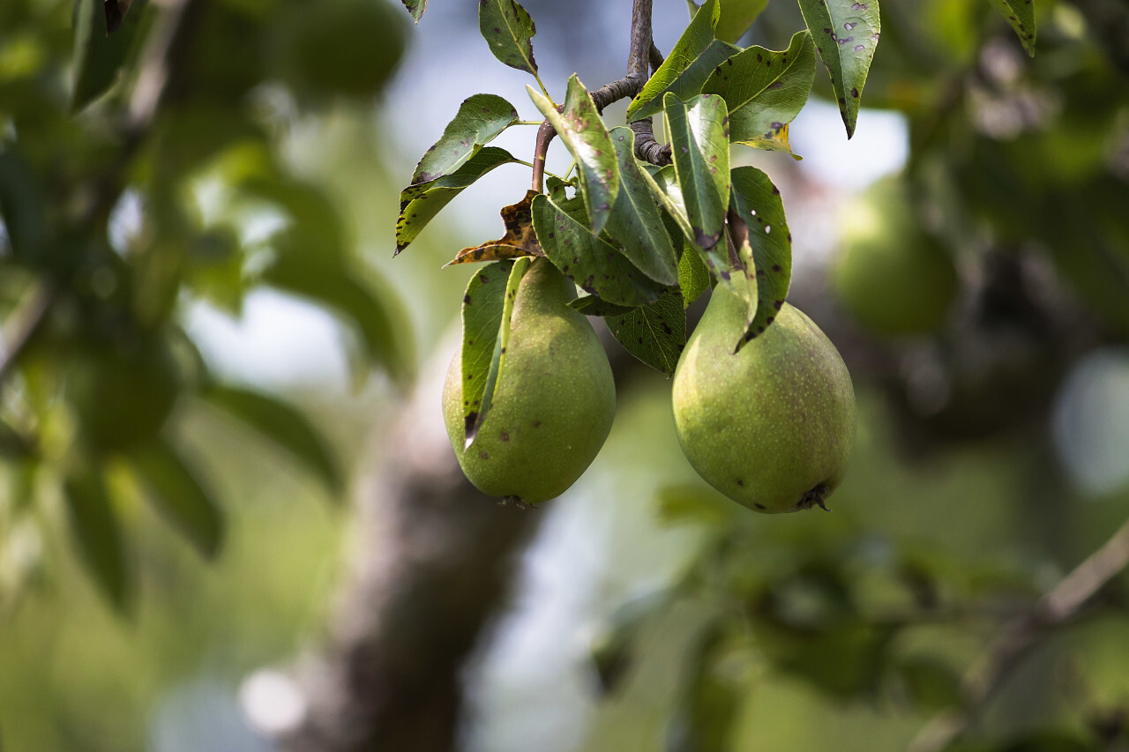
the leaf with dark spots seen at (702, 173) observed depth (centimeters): 45
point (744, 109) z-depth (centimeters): 51
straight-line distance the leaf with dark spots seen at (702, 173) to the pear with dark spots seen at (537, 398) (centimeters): 10
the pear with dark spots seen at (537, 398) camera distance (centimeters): 50
